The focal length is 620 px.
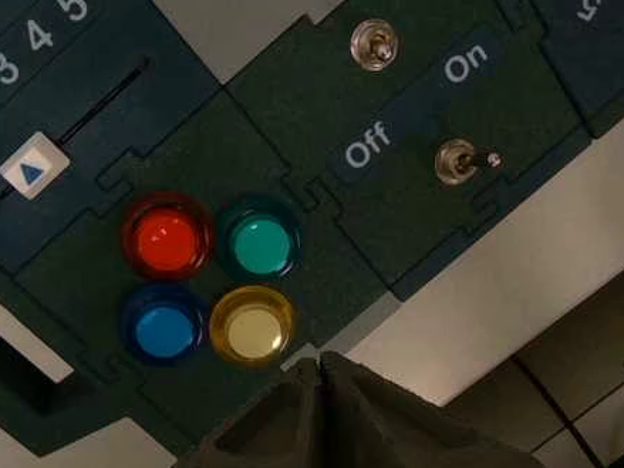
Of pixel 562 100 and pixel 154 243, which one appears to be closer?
pixel 154 243

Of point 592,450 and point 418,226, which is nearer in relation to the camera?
point 418,226

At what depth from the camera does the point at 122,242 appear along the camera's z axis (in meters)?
0.212

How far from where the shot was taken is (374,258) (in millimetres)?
238

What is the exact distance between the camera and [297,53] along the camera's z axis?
8.40 inches

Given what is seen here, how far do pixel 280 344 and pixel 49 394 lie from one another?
9.6 cm

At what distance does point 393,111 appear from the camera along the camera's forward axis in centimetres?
22.6

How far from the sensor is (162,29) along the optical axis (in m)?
0.201

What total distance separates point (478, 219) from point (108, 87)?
5.71 inches

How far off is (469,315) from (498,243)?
4.3 cm

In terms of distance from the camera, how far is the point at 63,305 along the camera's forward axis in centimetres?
21.4

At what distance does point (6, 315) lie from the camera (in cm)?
29.2

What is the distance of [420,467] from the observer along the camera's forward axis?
2.97 inches

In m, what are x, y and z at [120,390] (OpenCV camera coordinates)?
(-0.073, 0.059, 0.226)

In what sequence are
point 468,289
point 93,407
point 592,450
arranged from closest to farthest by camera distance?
point 93,407 < point 468,289 < point 592,450

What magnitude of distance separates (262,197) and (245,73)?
4.3 centimetres

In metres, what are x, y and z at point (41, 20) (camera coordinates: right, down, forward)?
(-0.085, -0.067, 0.191)

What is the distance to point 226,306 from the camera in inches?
8.92

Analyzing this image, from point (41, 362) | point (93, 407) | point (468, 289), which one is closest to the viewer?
point (93, 407)

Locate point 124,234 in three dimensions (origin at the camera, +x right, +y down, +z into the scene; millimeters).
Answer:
(-65, 0, 211)

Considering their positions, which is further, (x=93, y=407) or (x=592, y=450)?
(x=592, y=450)

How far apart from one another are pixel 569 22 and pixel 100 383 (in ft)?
0.716

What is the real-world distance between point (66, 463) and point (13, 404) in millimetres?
120
